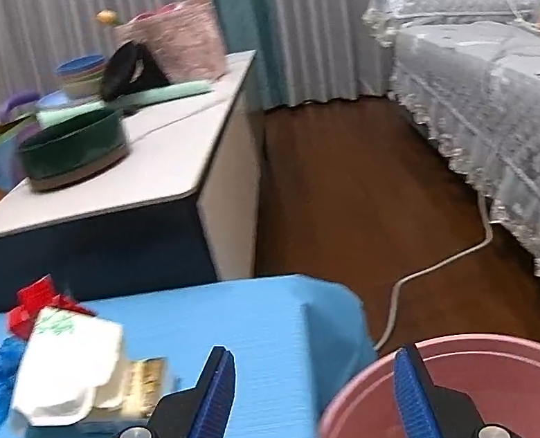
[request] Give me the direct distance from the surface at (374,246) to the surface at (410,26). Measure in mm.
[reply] 968 millimeters
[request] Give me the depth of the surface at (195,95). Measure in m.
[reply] 0.787 meters
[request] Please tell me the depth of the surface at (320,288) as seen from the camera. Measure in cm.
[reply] 43.5 centimeters
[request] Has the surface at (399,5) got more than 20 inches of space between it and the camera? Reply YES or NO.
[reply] YES
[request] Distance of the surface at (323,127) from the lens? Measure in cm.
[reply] 183.0 centimeters
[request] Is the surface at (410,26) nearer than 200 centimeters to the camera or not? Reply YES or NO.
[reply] YES
